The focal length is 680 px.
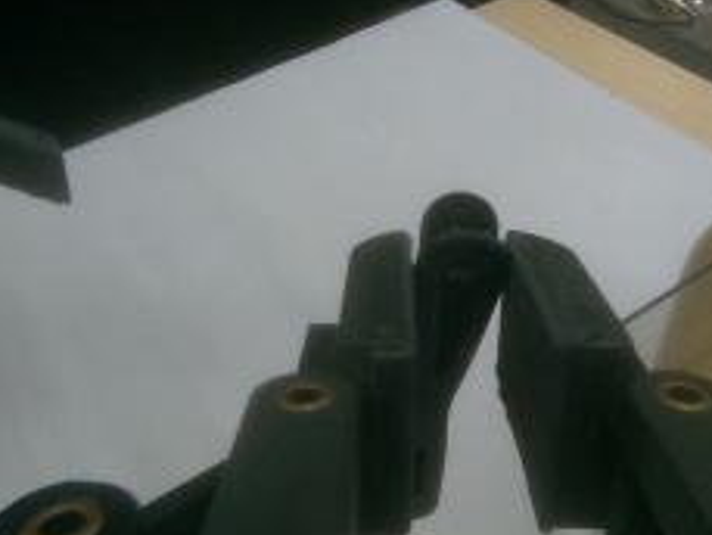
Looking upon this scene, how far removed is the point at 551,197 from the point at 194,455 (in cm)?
25.7

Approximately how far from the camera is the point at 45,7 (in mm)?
827

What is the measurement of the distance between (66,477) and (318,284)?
0.513ft

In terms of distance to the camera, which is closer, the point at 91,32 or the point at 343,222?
the point at 343,222

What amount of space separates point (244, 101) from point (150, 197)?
0.115 meters

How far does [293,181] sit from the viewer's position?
45.0 cm

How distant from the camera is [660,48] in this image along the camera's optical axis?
1.662 metres

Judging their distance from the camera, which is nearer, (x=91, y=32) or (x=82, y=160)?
(x=82, y=160)

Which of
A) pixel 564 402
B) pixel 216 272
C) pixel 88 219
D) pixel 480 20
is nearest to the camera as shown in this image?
pixel 564 402

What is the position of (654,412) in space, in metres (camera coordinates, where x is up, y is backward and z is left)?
(-0.014, -0.064, -0.029)

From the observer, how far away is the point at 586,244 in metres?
0.391

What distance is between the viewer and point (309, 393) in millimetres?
69

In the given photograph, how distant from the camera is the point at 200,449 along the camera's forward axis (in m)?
0.328

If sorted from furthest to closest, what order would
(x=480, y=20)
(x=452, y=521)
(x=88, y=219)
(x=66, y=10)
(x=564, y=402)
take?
(x=66, y=10) → (x=480, y=20) → (x=88, y=219) → (x=452, y=521) → (x=564, y=402)

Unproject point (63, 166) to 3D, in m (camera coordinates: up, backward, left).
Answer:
(0.034, -0.232, 0.098)

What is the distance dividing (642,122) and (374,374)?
1.486 ft

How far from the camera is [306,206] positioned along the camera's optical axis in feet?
1.420

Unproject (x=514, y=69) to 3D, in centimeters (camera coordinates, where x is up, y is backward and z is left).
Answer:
(15.4, -51.5, -12.4)

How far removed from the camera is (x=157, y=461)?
1.070ft

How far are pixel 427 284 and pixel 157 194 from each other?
0.393 metres

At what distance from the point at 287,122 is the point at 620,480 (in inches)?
17.66

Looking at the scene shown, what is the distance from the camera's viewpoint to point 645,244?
0.387m

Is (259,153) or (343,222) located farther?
(259,153)
